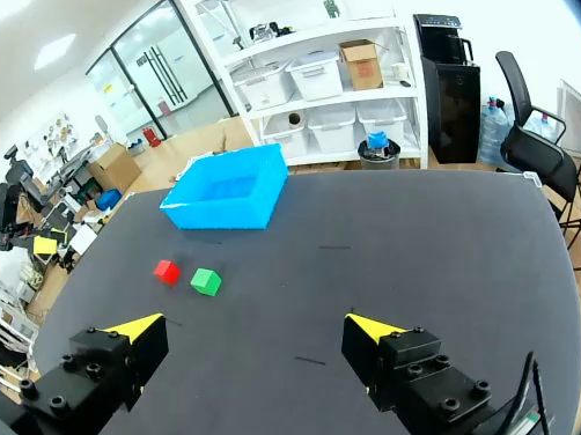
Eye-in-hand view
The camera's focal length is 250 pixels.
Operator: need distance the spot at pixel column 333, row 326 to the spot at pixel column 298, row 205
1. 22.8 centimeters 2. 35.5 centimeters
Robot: 1. 22.8 centimeters
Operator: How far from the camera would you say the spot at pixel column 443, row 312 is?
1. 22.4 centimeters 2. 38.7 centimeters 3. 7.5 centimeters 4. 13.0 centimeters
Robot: 1. 22.4 centimeters
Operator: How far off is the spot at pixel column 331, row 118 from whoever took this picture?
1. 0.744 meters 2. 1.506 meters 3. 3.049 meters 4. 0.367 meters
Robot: 2. 1.506 meters
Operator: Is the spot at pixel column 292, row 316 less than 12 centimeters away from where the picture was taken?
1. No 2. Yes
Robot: 1. No
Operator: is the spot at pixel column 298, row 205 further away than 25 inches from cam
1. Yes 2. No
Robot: 2. No
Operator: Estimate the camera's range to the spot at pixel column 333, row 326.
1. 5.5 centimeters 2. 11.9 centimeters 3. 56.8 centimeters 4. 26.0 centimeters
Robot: 4. 26.0 centimeters
